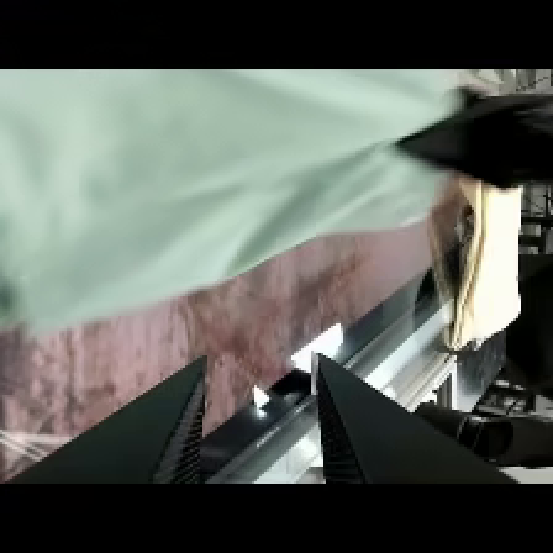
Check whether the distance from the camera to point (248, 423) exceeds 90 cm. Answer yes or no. no
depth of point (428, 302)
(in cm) 94.1 cm
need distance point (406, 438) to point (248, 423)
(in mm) 499 mm
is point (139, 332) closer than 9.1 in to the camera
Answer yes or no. no
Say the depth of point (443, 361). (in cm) 98.2 cm
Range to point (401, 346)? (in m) 0.850 m
